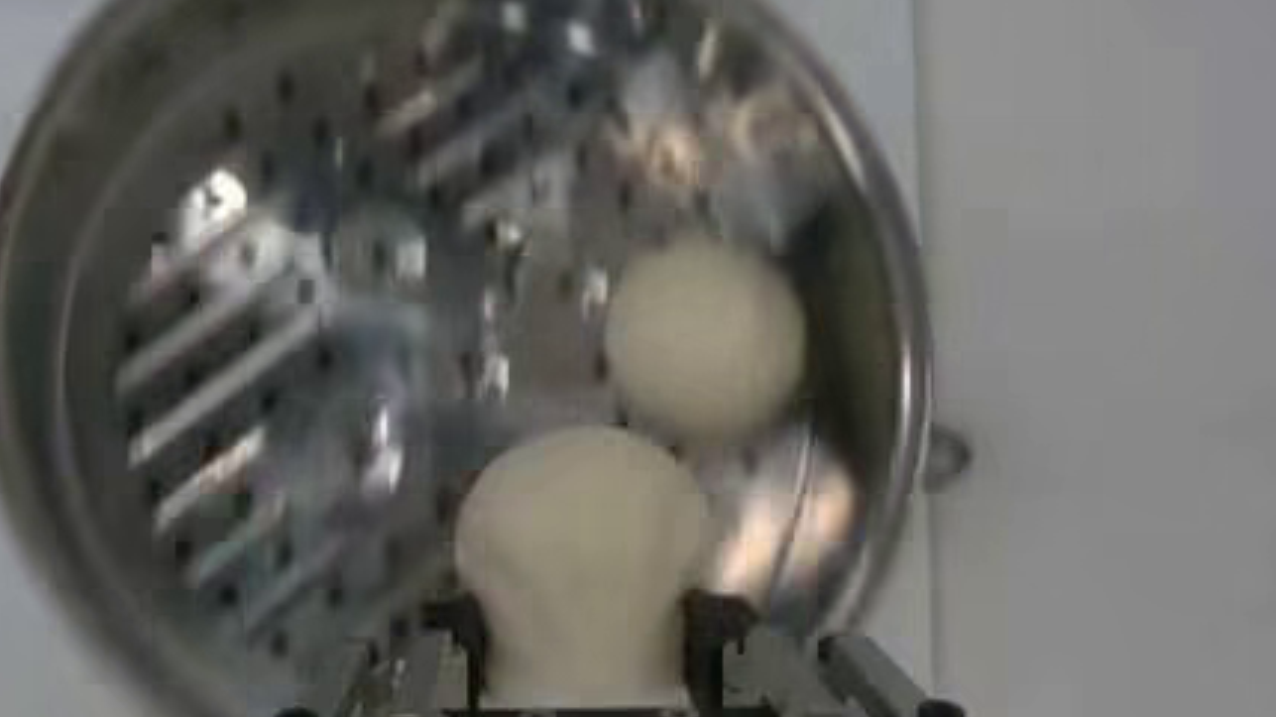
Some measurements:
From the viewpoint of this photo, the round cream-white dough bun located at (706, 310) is 13.4 inches away.
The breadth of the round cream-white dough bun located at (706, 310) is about 2.8 inches.
